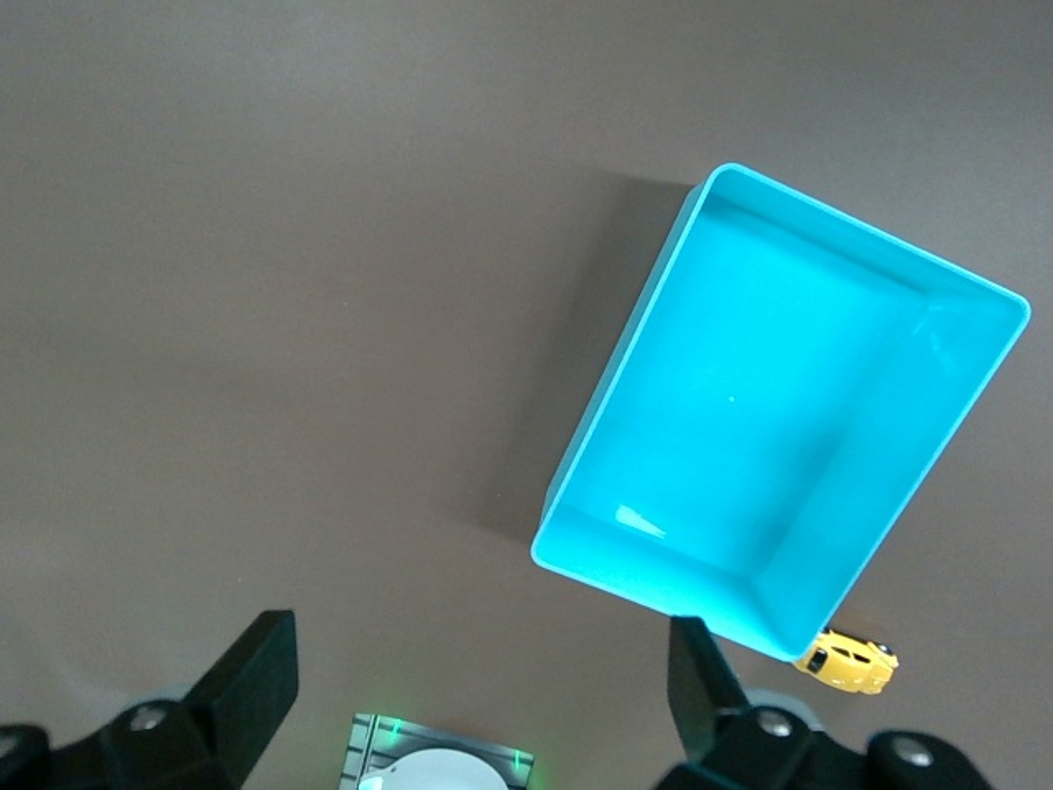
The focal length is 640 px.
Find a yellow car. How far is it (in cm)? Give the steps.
Position in the image: (846, 662)
Edge pixels: (838, 689), (853, 637)
Apparent size = sqrt((853 - 838)^2 + (689 - 637)^2) = 54 px
Physical size: about 5.1 cm
Depth = focal length * physical size / apparent size = 640 * 5.1 / 54 = 60.4 cm
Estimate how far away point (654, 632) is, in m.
0.628
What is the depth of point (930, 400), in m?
0.477
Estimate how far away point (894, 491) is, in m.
0.477
